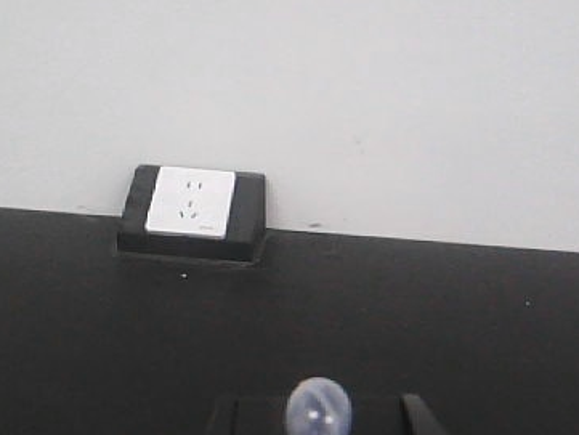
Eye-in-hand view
For my depth test, please say which of the surface at (445, 188) and the surface at (172, 331) is the farther object.
=> surface at (445, 188)
Tell me how far into the scene the surface at (534, 143) sits, measured from the camera. Give it in cm. Number only.
=> 82.0
Depth ordering question: the surface at (64, 392) in front of the surface at (93, 236) relative to the camera? (Y/N)
=> Y
What's the straight distance from the surface at (69, 373) over to the surface at (64, 392) in cm? Number only.
=> 2.4
Give me the range from the camera to the surface at (69, 373). Give it in cm. Number only.
=> 63.5
Give the depth of the surface at (48, 329) relative to the camera. Give it in cm. Number only.
=> 69.3
